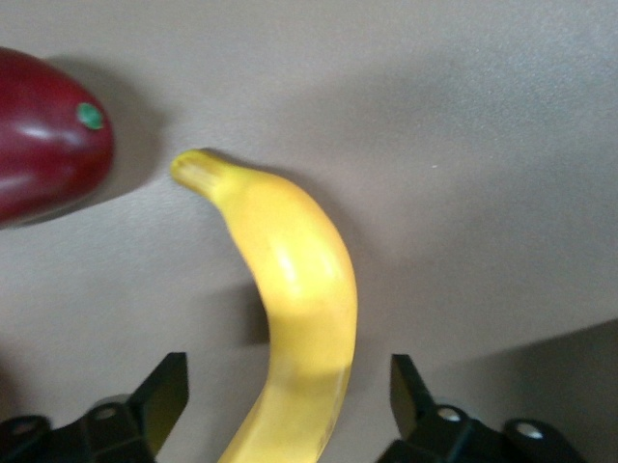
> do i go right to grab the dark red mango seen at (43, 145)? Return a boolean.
false
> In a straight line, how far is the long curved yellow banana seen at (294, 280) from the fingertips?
5.2 centimetres
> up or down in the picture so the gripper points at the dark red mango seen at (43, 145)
up
